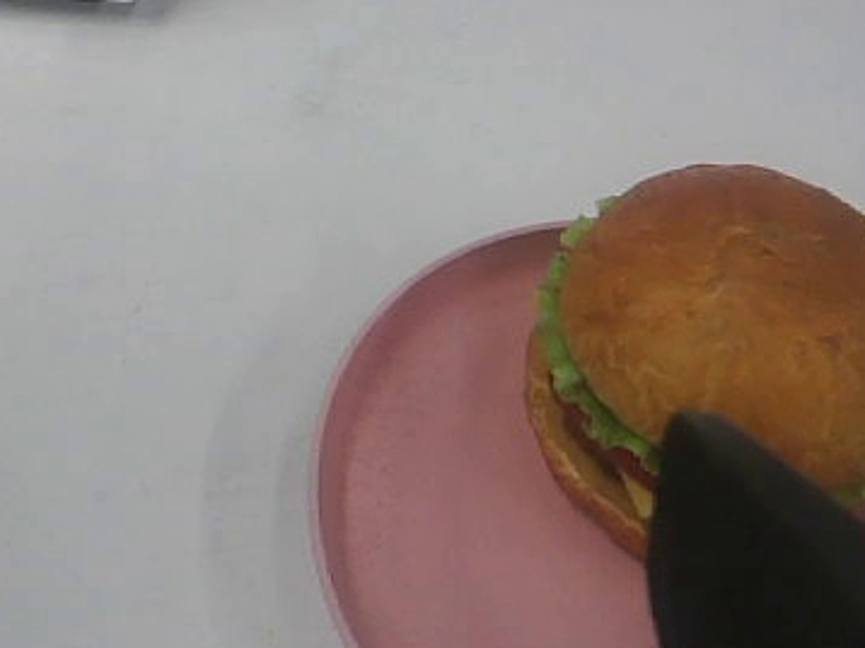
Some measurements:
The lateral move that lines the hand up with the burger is 11.2 cm right.
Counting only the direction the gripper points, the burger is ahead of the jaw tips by 17.5 cm.
